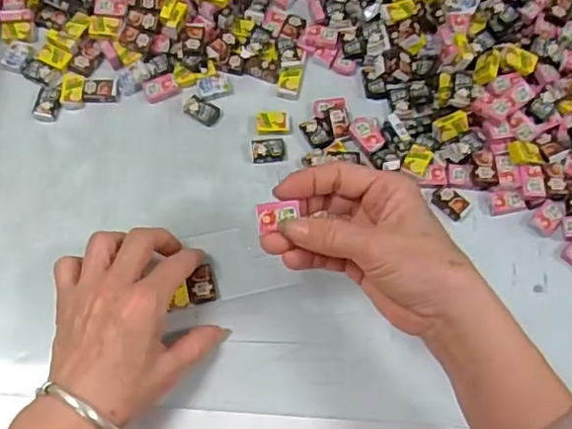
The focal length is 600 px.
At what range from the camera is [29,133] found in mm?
458

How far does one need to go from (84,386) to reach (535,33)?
0.432 m

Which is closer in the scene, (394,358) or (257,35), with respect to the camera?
(394,358)

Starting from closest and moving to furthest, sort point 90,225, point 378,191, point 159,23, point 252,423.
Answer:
point 378,191 < point 252,423 < point 90,225 < point 159,23

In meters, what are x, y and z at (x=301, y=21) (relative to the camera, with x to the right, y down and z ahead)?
(0.013, -0.164, 0.508)

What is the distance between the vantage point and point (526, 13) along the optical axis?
50.0 centimetres

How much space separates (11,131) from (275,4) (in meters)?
0.245

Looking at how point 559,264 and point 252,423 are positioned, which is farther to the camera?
point 559,264

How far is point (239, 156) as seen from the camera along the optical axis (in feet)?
1.529

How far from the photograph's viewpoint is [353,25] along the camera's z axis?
0.501 meters

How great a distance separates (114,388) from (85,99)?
0.804ft

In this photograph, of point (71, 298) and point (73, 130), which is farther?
point (73, 130)

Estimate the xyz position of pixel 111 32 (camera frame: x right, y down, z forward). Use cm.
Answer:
(-14.0, -14.6, 47.1)

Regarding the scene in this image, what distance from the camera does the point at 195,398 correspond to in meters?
0.385

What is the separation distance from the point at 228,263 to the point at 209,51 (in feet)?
0.579

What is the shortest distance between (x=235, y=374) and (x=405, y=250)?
0.154 meters

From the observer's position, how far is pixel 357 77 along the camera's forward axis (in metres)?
0.500

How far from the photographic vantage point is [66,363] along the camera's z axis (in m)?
0.338

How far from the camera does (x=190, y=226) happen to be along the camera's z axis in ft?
1.442

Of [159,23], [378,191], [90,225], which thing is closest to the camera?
[378,191]

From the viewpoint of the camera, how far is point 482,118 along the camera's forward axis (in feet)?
1.529

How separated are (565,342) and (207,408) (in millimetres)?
258

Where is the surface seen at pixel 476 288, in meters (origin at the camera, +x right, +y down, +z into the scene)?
(0.100, 0.039, 0.318)
